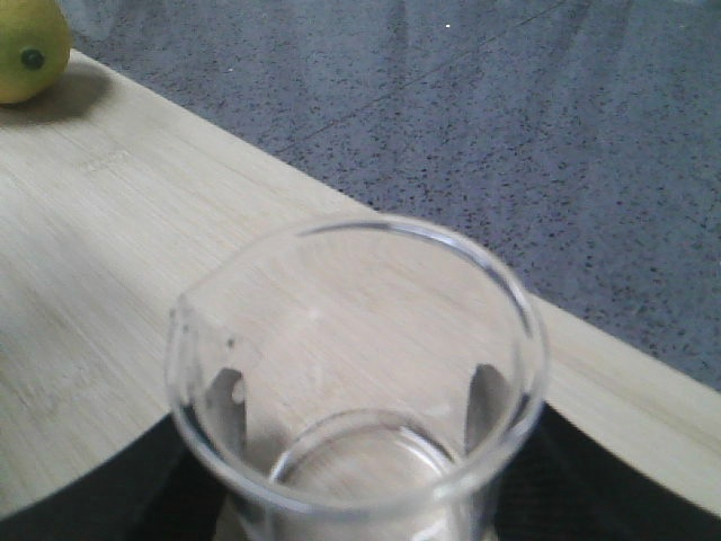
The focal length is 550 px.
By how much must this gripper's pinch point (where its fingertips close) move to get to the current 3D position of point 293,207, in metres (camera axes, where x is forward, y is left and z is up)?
(0.077, 0.026, 0.050)

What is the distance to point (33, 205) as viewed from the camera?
0.665 feet

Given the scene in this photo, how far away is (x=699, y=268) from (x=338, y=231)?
0.491 feet

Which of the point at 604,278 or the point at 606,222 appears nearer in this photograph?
the point at 604,278

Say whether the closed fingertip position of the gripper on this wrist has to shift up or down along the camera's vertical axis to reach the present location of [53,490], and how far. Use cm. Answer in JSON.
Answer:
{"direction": "down", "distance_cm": 1.9}

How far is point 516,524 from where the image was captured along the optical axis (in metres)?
0.097

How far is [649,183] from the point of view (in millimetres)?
229

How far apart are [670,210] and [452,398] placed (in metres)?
0.164

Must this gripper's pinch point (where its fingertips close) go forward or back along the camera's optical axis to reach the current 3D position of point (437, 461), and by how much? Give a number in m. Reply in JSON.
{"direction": "back", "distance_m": 0.027}

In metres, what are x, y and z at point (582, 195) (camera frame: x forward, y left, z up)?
(0.225, -0.089, 0.026)

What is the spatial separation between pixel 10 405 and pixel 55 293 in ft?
0.130

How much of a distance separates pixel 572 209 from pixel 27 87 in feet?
0.772

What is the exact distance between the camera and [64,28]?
0.817 ft

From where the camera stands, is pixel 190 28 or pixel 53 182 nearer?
pixel 53 182

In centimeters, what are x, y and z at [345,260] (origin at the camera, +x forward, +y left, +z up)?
(10.3, 0.4, 0.0)

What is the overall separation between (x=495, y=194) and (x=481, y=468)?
0.158m

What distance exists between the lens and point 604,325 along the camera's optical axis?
0.568ft

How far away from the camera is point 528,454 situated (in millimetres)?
91

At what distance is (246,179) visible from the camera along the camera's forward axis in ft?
0.685

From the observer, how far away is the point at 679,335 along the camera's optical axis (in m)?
0.169

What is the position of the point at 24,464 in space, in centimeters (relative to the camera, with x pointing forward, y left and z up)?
(12.6, 7.7, -4.7)

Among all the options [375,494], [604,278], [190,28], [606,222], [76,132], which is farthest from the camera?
[190,28]

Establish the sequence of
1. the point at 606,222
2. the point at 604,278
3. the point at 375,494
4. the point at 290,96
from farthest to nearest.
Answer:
the point at 290,96 > the point at 606,222 > the point at 604,278 > the point at 375,494

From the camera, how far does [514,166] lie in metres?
0.243

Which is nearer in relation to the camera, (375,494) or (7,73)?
(375,494)

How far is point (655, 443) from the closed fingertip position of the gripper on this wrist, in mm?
64

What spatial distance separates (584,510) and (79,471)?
107 mm
